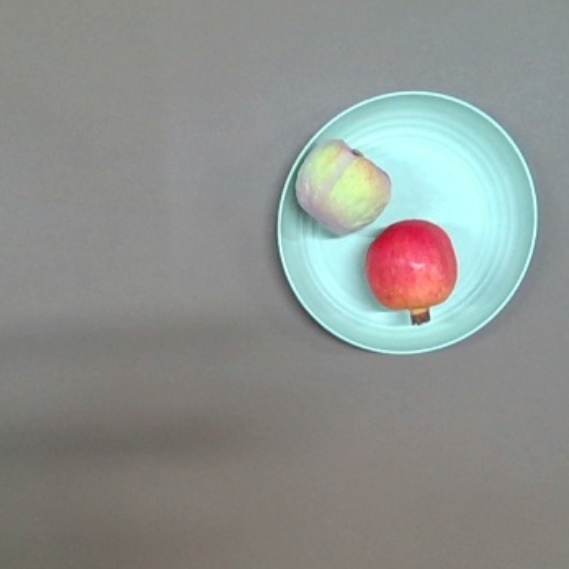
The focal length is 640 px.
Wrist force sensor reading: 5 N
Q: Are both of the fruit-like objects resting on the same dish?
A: Yes, both of them are resting on the same dish.
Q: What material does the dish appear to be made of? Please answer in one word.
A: Plastic
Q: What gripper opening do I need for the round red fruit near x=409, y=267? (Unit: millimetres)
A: 76
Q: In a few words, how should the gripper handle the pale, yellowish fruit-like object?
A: Grasp gently to avoid bruising.
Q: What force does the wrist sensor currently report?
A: The wrist sensor reports a force of 5 N.
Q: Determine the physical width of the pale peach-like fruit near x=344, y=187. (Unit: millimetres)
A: 75
